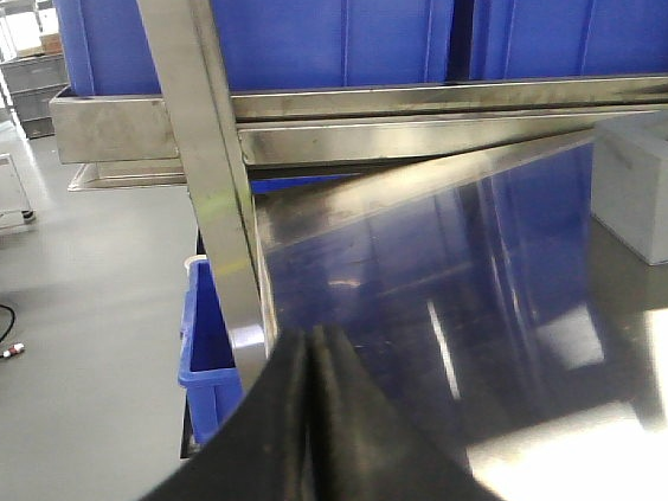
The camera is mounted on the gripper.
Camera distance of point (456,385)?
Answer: 32.8 centimeters
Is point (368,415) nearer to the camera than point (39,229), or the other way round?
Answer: Point (368,415)
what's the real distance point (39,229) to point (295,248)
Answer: 269.8 centimeters
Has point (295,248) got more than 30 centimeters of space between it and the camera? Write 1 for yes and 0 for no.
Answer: 1
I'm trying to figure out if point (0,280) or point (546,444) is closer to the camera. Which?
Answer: Point (546,444)
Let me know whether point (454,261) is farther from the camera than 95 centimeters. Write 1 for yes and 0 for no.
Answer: 0
